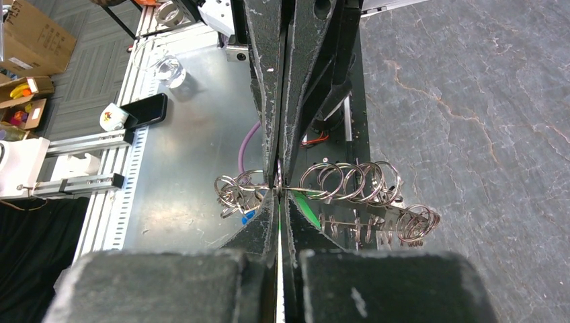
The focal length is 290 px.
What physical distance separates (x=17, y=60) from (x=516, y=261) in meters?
3.165

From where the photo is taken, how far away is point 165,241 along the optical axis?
22.00 inches

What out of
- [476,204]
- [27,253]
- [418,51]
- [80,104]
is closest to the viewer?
[476,204]

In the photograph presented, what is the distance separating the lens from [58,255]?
0.773 meters

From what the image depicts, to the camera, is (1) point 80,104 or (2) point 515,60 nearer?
(2) point 515,60

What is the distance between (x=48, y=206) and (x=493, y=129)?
3.478ft

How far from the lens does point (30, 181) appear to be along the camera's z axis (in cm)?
69.0

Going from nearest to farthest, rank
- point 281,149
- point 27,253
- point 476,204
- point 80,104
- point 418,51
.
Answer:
point 281,149 < point 476,204 < point 418,51 < point 27,253 < point 80,104

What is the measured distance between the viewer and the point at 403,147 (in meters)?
0.484

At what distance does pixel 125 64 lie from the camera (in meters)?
2.144

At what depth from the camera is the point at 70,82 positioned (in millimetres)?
2295

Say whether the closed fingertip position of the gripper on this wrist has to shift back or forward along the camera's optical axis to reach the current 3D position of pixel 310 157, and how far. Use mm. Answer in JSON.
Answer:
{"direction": "forward", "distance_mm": 376}

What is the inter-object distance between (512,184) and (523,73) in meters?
0.194

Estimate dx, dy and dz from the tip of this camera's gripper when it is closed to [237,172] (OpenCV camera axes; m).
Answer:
(-0.088, 0.003, 0.415)

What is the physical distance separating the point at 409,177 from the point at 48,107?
9.099 feet

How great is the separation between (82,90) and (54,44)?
0.528 metres

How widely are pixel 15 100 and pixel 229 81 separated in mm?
2506

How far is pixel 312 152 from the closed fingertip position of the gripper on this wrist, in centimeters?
38.4

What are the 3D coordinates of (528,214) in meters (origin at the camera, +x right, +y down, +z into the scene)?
(0.339, 0.073, 0.397)

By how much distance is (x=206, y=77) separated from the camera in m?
0.687

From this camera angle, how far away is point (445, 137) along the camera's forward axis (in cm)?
46.8

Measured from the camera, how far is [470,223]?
41.4 centimetres

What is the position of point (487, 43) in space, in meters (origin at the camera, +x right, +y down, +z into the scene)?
(0.358, -0.208, 0.504)

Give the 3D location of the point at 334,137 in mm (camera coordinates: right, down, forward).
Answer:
(91, -44, 524)

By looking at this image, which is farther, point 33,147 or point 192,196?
point 33,147

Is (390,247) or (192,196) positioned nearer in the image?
(390,247)

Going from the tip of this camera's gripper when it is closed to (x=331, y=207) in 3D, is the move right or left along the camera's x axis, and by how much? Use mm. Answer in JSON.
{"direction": "right", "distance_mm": 81}
